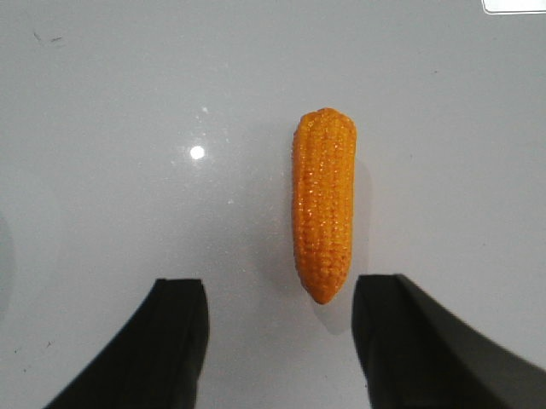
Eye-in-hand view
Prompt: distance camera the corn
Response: 264mm

